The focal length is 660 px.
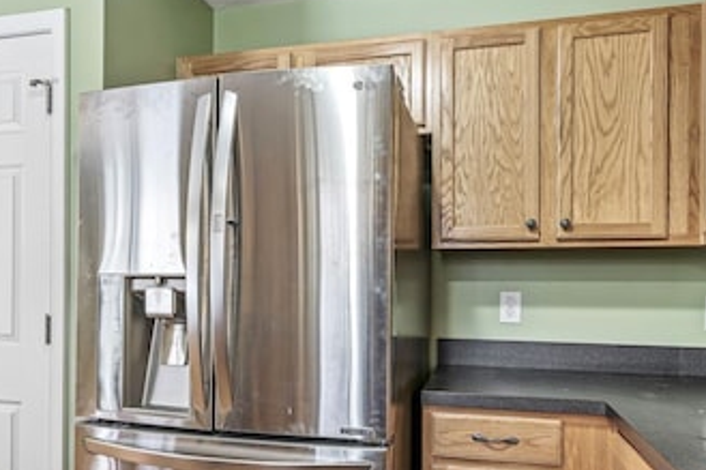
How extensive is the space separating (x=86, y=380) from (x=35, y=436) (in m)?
0.48

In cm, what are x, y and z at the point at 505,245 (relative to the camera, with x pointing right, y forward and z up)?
(53, 232, -4)

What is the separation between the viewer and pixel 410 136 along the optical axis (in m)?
2.02

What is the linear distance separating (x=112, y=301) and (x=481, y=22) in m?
1.82

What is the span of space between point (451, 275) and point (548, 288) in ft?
1.23

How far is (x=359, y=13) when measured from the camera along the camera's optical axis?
2.85 metres

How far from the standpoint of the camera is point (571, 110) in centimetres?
228

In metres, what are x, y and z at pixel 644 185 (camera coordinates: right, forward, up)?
(0.96, 2.23, 0.16)

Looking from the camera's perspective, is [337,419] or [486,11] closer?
[337,419]

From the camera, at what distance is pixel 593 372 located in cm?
247

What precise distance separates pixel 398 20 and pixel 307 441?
72.8 inches

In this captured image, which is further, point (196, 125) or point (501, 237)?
point (501, 237)

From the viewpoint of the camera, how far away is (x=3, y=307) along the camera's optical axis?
2177 millimetres

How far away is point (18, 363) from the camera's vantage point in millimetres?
2138

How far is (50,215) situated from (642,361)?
2170mm

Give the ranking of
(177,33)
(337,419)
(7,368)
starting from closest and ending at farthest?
(337,419) → (7,368) → (177,33)

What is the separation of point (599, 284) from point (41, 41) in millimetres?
2174

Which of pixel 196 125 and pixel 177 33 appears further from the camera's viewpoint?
pixel 177 33

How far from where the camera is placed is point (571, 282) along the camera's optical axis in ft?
8.43

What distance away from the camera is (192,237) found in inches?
67.5

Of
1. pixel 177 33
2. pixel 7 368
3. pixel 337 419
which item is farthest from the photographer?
pixel 177 33

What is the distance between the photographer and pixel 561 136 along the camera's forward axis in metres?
2.28

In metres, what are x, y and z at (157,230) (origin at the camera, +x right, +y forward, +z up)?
(-0.53, 1.78, 0.01)
